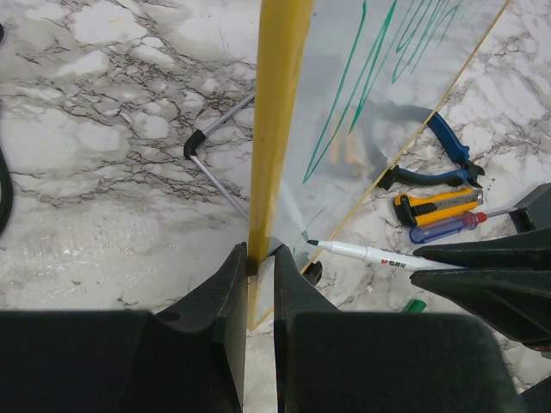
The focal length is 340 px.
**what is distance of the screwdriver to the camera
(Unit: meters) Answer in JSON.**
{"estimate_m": 0.395}

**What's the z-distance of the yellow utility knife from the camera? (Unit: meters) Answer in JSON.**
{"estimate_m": 0.391}

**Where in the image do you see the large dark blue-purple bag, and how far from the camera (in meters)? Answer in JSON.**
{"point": null, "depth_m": null}

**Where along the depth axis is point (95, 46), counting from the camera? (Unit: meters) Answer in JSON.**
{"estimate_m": 0.282}

